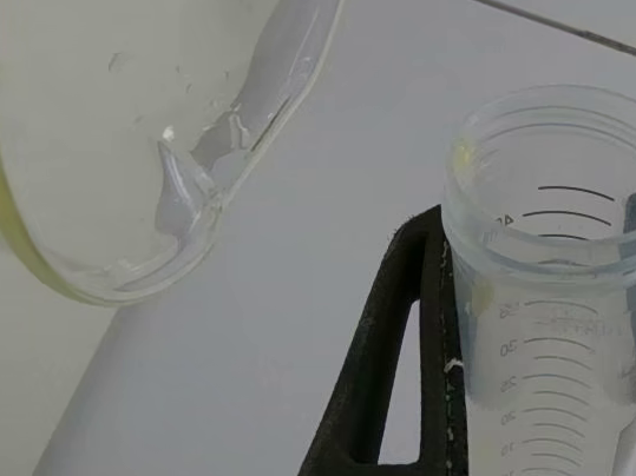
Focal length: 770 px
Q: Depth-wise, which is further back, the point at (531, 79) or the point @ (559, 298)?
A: The point at (531, 79).
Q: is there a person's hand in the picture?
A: no, no hand in view
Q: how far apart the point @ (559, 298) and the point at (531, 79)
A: About 27.3 cm.
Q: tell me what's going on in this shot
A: a clear plastic tube with printed markings sits at the right, next to a black gripper part. a clear container with a pouring lip shows in the upper left, and there's a plain pale surface behind them.
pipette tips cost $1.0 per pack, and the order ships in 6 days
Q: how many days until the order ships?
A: 6 days
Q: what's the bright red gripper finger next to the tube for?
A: the finger-like part beside the tube is black, not bright red, and it looks like part of the gripper.
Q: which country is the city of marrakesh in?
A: morocco
